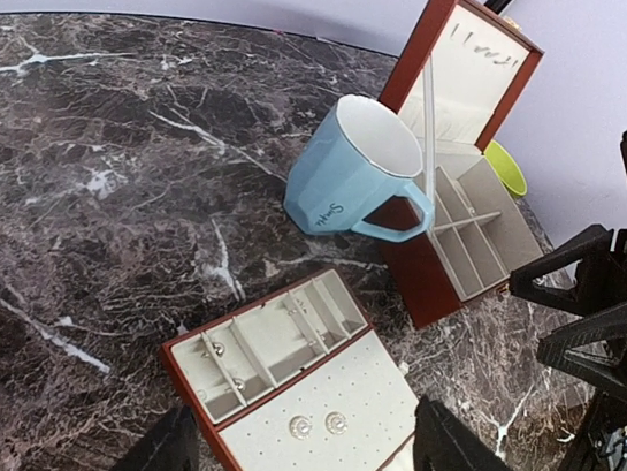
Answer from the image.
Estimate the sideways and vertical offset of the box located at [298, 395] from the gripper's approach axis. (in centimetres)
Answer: 0.2 cm left; 11.9 cm down.
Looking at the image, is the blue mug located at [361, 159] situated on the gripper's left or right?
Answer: Right.
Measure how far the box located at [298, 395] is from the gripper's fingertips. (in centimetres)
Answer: 16.2 cm.
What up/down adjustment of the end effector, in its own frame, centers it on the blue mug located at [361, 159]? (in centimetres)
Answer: 1.5 cm up.
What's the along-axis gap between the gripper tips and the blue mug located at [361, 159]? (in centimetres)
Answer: 19.4 cm.
